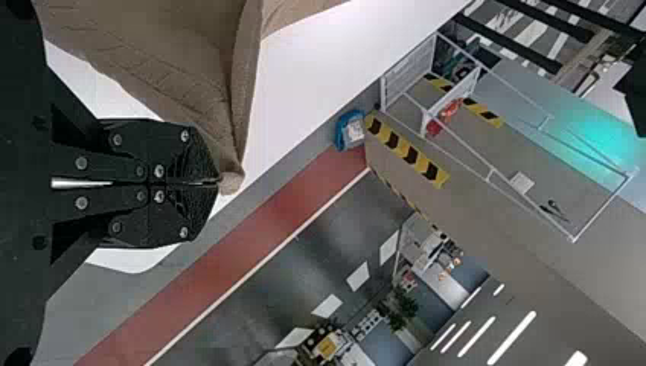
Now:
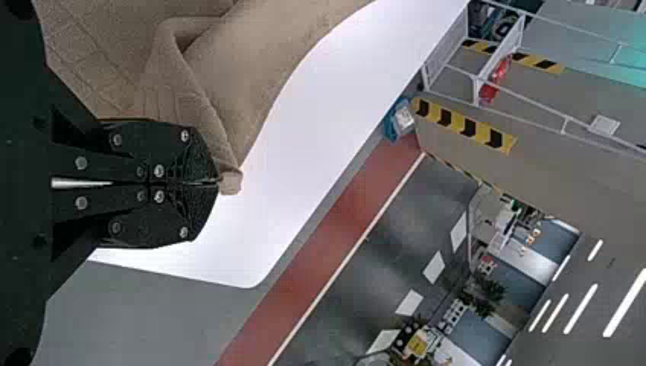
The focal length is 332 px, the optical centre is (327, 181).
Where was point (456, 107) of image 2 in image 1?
[404, 133]
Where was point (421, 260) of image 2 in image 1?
[347, 267]
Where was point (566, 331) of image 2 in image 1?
[459, 355]
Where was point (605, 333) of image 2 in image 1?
[489, 361]
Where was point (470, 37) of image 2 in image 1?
[432, 72]
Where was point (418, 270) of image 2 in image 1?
[342, 276]
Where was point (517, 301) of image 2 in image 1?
[427, 320]
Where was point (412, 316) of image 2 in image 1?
[328, 319]
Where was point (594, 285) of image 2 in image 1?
[492, 318]
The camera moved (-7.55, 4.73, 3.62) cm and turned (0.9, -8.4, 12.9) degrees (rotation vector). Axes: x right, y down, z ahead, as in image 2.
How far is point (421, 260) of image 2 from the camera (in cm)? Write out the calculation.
Match in image 1: (347, 267)
Lens distortion: small
Without the rotation = (347, 267) rotated by (-0.9, 8.4, -12.9) degrees = (416, 262)
Shift in x = 416 - 421 = -5 px, too small to triangulate
Estimated depth ≈ 577.4 cm
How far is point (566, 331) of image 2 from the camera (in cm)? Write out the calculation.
Match in image 1: (459, 355)
Lens distortion: small
Without the rotation = (459, 355) rotated by (-0.9, 8.4, -12.9) degrees = (561, 334)
Shift in x = 561 - 566 = -5 px, too small to triangulate
Estimated depth ≈ 692.6 cm
